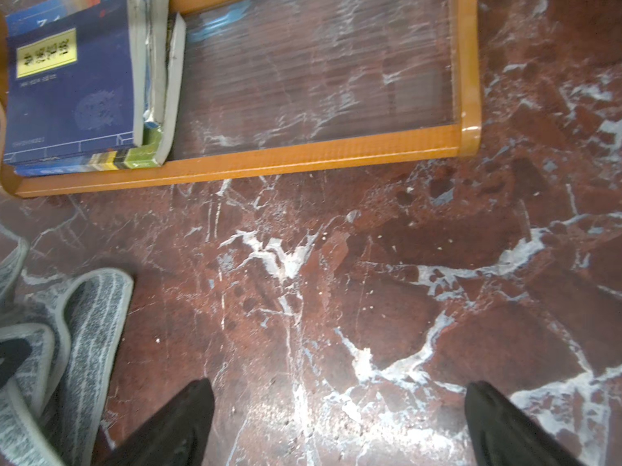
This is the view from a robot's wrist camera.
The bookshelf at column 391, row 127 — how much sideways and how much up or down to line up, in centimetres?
Roughly 4.0 cm to the right and 6.1 cm up.
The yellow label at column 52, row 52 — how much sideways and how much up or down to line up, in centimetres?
Roughly 29.7 cm to the left and 11.8 cm up.
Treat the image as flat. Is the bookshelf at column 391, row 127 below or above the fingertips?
The bookshelf at column 391, row 127 appears above the fingertips in the image.
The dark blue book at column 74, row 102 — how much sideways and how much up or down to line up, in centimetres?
Roughly 26.3 cm to the left and 7.6 cm up.
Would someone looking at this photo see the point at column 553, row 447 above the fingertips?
No.
